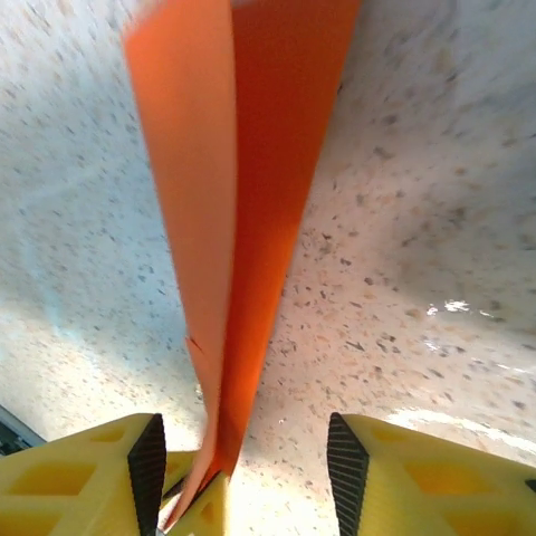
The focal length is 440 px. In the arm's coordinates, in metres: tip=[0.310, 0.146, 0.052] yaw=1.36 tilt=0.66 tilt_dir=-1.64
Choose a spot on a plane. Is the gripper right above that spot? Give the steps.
Plane: at (245, 168)
Where the gripper would land: (348, 324)
Offset right in the picture ≈ -0.029 m
Offset up in the picture ≈ 0.042 m
Picture right, in the arm's axes = (cos(yaw), sin(yaw)) = (cos(1.36), sin(1.36)) = (0.209, 0.978)
Picture up, in the arm's axes = (-sin(yaw), cos(yaw)) = (-0.978, 0.209)
Move = offset right × picture right + offset up × picture up = -0.029 × (0.209, 0.978) + 0.042 × (-0.978, 0.209) = (-0.047, -0.020) m
Target = tip + move = (0.310, 0.146) + (-0.047, -0.020) = (0.263, 0.126) m
Distance to move = √((-0.047)² + (-0.020)²) = 0.051 m
Lined up (within 0.02 m)? 0.051 ≥ 0.02, so no
